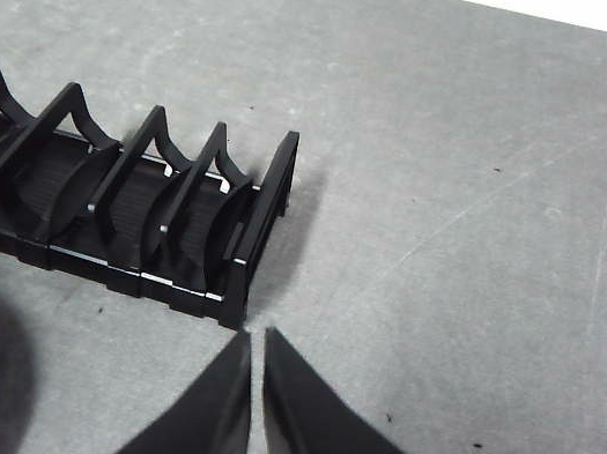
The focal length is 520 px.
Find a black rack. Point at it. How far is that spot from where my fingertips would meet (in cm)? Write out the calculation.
Where the fingertips would meet: pixel (259, 346), depth ≈ 12.3 cm
Black rack: pixel (165, 229), depth ≈ 30.0 cm
Ahead = object depth - fingertip depth = 30.0 - 12.3 = 17.7 cm
Right of the fingertips ≈ -5.3 cm
Down from the fingertips ≈ -2.5 cm
Straight-line distance = √(ahead² + right² + down²) = √(17.7² + (-5.3)² + (-2.5)²) = 18.6 cm
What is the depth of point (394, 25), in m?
0.593
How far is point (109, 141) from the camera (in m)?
0.405
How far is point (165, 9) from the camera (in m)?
0.580
